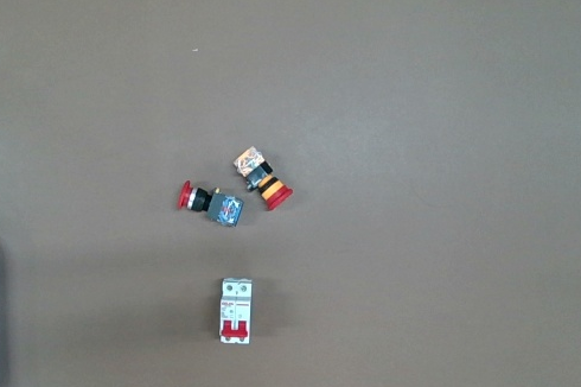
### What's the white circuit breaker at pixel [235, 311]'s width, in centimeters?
4 centimeters

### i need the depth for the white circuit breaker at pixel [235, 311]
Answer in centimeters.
54 centimeters

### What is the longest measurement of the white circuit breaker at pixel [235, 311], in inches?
3 inches

